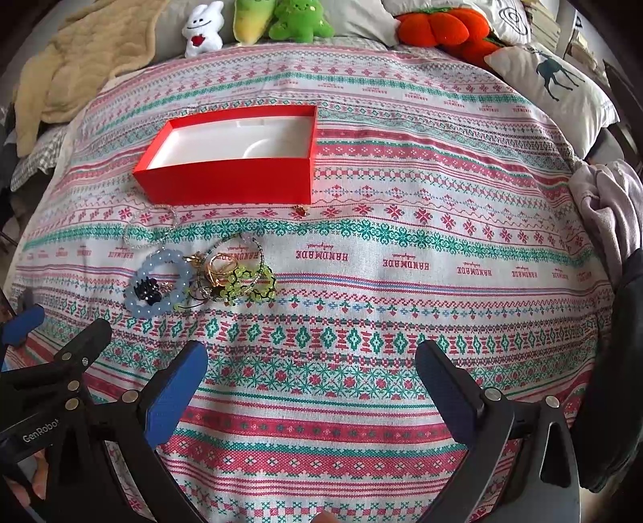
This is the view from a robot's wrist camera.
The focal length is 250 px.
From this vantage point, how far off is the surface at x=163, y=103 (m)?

It's roughly 0.33 meters from the lens.

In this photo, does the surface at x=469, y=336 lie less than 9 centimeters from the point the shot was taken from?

no

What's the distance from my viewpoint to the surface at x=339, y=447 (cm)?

I'd say 14 centimeters.

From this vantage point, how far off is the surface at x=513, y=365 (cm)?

That's 16 centimeters.

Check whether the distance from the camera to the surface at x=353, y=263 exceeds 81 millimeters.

yes

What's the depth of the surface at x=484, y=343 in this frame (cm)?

The surface at x=484, y=343 sits about 17 centimeters away.

